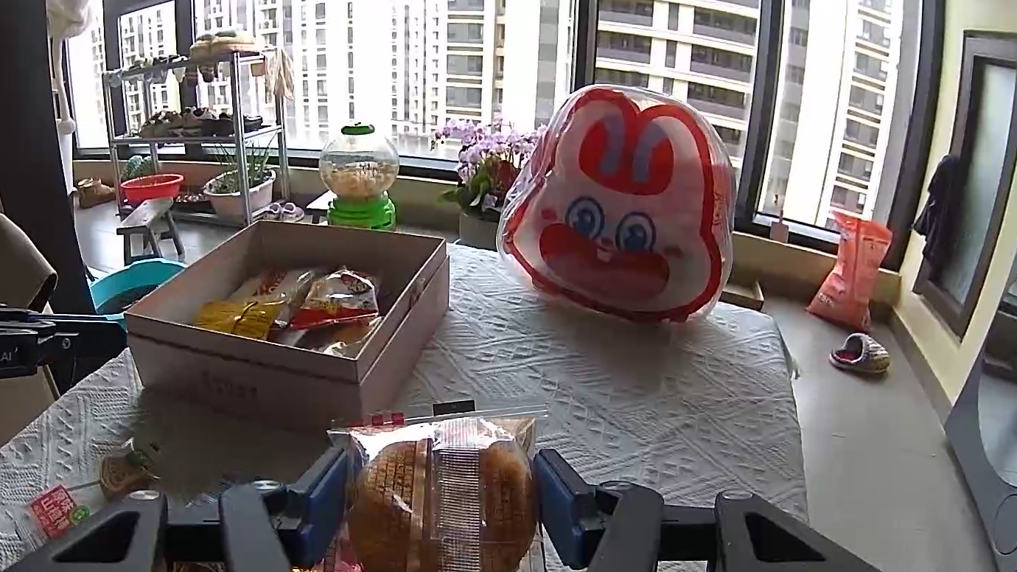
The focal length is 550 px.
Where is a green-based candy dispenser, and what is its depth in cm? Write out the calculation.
Location: (359, 179)
Edges: (320, 173), (396, 177)
Apparent size = sqrt((396 - 320)^2 + (177 - 173)^2) = 76 px
Actual size ≈ 8.3 cm
Depth = focal length * actual size / apparent size = 550 * 8.3 / 76 = 60.1 cm
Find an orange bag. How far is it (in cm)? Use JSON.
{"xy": [853, 271], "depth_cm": 153.7}
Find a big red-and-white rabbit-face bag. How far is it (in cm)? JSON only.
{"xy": [620, 223], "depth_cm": 45.6}
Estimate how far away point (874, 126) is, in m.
1.55
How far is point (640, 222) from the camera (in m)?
0.45
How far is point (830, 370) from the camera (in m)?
1.36
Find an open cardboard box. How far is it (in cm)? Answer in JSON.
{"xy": [256, 374], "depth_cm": 34.6}
